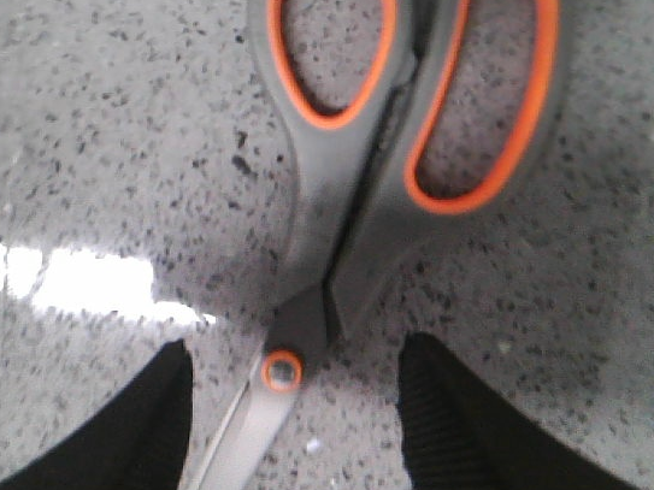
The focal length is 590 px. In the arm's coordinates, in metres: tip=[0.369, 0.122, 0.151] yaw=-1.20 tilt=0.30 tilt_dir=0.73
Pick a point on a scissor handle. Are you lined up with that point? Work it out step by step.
Scissor handle: pixel (400, 216)
Spot straight below the gripper: (317, 338)
Offset right in the image ~ 0.021 m
Offset up in the image ~ 0.031 m
Image right, in the arm's axes = (cos(yaw), sin(yaw)) = (cos(-1.20), sin(-1.20)) = (0.362, -0.932)
Image up, in the arm's axes = (-sin(yaw), cos(yaw)) = (0.932, 0.362)
Move = offset right * image right + offset up * image up = 0.021 * (0.362, -0.932) + 0.031 * (0.932, 0.362) = (0.036, -0.008) m
New position = tip + move = (0.369, 0.122) + (0.036, -0.008) = (0.405, 0.114) m
Length of the move = sqrt(0.036**2 + (-0.008)**2) = 0.037 m
Lined up (within 0.02 m)? 0.037 >= 0.02, so no
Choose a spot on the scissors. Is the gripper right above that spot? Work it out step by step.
Scissors: pixel (358, 217)
Spot straight below the gripper: (317, 338)
Offset right in the image ~ 0.011 m
Offset up in the image ~ 0.030 m
Image right, in the arm's axes = (cos(yaw), sin(yaw)) = (cos(-1.20), sin(-1.20)) = (0.362, -0.932)
Image up, in the arm's axes = (-sin(yaw), cos(yaw)) = (0.932, 0.362)
Move = offset right * image right + offset up * image up = 0.011 * (0.362, -0.932) + 0.030 * (0.932, 0.362) = (0.032, 0.001) m
New position = tip + move = (0.369, 0.122) + (0.032, 0.001) = (0.401, 0.123) m
Length of the move = sqrt(0.032**2 + 0.001**2) = 0.032 m
Lined up (within 0.02 m)? 0.032 >= 0.02, so no
